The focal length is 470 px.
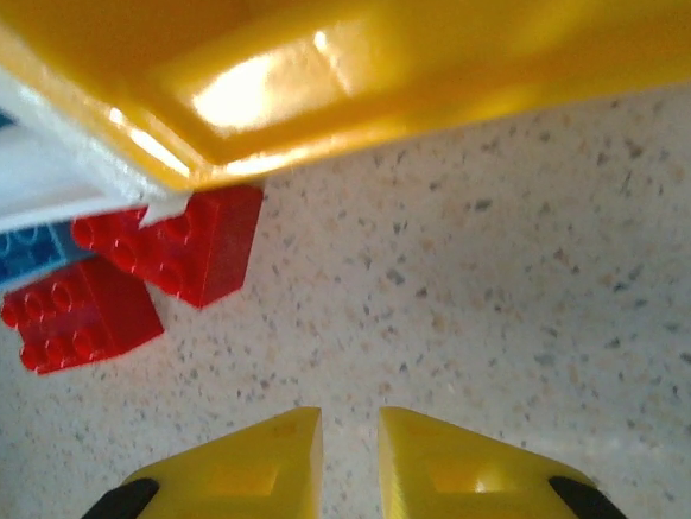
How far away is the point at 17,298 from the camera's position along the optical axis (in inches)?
6.06

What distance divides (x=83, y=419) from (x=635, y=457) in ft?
0.653

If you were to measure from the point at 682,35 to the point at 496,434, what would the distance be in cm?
9.5

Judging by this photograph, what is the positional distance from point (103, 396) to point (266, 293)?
0.098 m

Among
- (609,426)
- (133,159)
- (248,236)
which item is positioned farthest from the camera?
(248,236)

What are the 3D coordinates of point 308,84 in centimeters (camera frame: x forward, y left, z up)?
(7.0, 0.6, 2.6)

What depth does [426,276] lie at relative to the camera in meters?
0.115

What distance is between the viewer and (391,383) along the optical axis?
5.01 inches

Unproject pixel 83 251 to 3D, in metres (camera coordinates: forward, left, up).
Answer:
(0.138, 0.079, 0.003)

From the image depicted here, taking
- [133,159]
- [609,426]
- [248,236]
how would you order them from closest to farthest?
[133,159] < [609,426] < [248,236]

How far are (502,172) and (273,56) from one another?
58mm

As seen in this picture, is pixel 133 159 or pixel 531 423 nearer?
pixel 133 159

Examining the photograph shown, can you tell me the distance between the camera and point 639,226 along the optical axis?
0.094m

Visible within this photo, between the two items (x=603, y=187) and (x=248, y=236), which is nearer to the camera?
(x=603, y=187)

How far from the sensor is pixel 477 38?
61 mm

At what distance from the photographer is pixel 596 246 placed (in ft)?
0.321

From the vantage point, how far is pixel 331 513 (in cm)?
15.0

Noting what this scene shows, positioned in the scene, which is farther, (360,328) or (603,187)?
(360,328)

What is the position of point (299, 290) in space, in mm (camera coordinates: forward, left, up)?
(131, 13, -9)

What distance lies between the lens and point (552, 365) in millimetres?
108

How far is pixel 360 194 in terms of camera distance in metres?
0.116

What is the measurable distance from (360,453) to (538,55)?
116mm

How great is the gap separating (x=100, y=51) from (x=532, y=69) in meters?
0.060
